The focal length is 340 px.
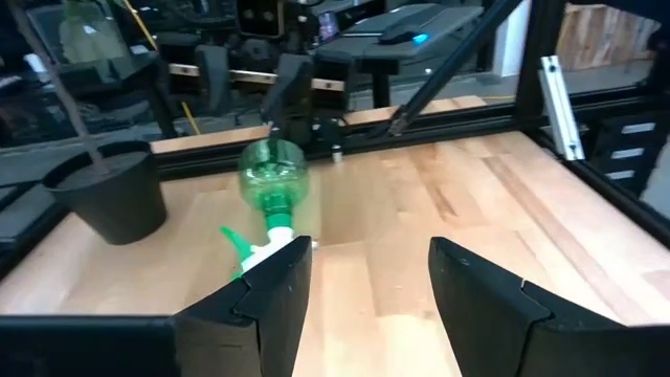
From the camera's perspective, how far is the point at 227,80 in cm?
30.2

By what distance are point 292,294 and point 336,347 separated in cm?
22.6

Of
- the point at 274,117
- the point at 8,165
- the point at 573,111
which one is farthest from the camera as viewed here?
the point at 8,165

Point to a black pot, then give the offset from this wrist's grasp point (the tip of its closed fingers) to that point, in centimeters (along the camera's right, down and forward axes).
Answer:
(110,193), offset (-26.6, -1.7, 26.8)

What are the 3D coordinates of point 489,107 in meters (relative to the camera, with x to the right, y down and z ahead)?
(0.262, -0.146, 0.584)

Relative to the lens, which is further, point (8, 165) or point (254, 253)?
point (8, 165)

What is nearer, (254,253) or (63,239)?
(254,253)

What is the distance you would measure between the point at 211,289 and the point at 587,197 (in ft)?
1.43

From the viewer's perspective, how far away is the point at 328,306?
31.3 cm

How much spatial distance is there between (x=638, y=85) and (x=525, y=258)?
18.62 inches

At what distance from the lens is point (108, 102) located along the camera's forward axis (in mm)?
2412

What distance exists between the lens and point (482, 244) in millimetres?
352

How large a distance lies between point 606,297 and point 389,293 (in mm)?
182

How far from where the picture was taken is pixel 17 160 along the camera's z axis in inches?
112.23

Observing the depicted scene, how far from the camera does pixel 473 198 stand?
41.7 centimetres

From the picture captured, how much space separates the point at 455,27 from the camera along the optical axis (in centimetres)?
97.0

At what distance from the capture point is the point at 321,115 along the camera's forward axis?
357mm

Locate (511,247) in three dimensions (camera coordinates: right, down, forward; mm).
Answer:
(176, 57, 343)
